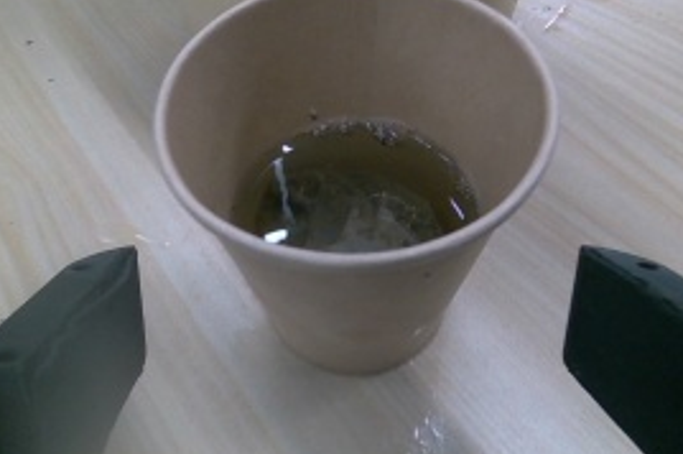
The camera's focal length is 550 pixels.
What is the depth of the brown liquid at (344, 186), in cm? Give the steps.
Physical span ≈ 5.8 cm
Edges: (240, 186), (470, 186)
Apparent span = 470 − 240 = 230 px
Distance from the camera = focal length × physical span / apparent span = 550 × 5.8 / 230 = 13.9 cm
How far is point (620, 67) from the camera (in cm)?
21.1
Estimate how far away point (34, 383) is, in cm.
6.4
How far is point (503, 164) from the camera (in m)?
0.118
